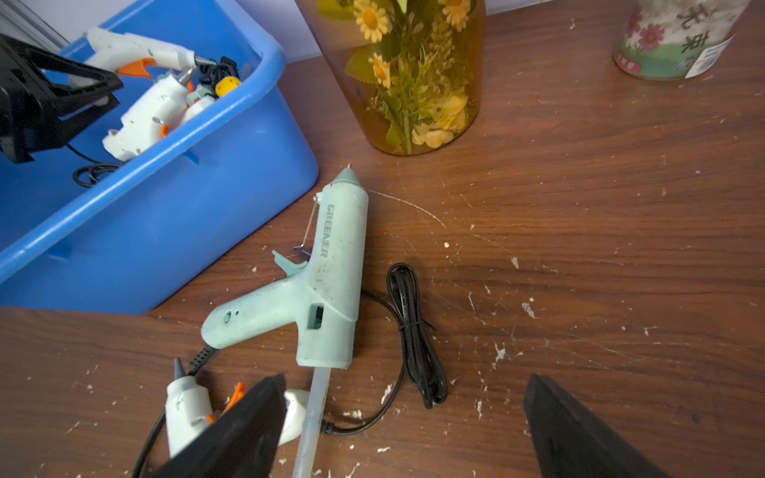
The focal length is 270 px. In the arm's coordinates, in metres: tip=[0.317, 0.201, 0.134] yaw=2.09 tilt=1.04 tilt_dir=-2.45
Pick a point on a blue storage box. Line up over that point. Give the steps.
Blue storage box: pixel (104, 247)
Spot straight below the gripper: (449, 408)
Error right in the picture: about -0.256 m
Error up in the picture: about 0.102 m
Picture right, in the arm's axes = (cos(yaw), sin(yaw)) = (cos(2.09), sin(2.09)) = (-0.496, 0.868)
Picture up, in the arm's axes = (-sin(yaw), cos(yaw)) = (-0.868, -0.496)
Move = error right * picture right + error up * picture up = -0.256 * (-0.496, 0.868) + 0.102 * (-0.868, -0.496) = (0.038, -0.273) m
Target = tip + move = (0.317, 0.201) + (0.038, -0.273) = (0.355, -0.072) m
Distance to move = sqrt(0.038^2 + (-0.273)^2) = 0.276 m
Lined up already (within 0.02 m)? 0.276 >= 0.02, so no
